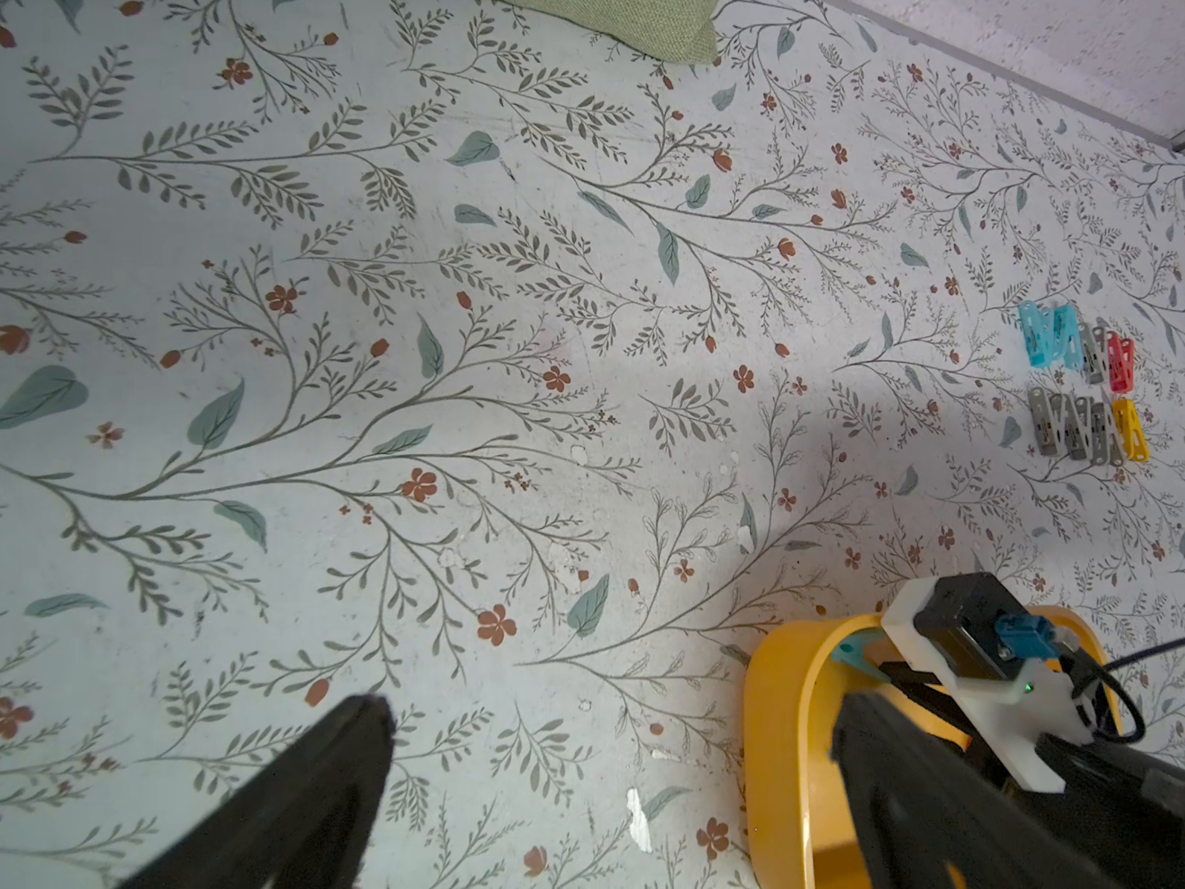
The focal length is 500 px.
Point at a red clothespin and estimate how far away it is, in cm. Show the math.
Pixel: (1120, 346)
Endpoints: (1121, 338), (1123, 393)
Span in the image = sqrt((1123 - 1121)**2 + (393 - 338)**2) = 55 px
Actual span ~ 5.8 cm
Distance = focal length * actual span / span in the image = 500 * 5.8 / 55 = 52.7 cm
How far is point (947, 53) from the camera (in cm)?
50.2
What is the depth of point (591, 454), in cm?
29.3
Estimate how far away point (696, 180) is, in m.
0.356
